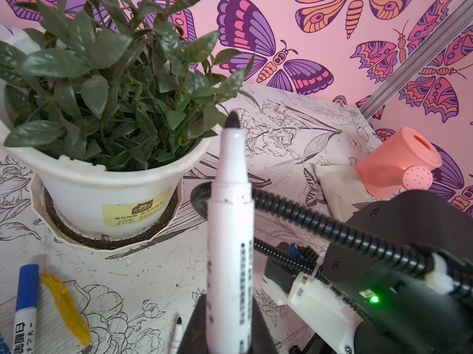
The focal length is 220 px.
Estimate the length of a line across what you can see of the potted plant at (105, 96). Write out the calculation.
True span ≈ 12.4 cm
Edges: (25, 164), (182, 33)
Span in pixels = √((182 − 25)² + (164 − 33)²) = 204 px
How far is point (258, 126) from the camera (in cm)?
47.3
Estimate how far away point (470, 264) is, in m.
0.09
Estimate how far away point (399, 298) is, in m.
0.10
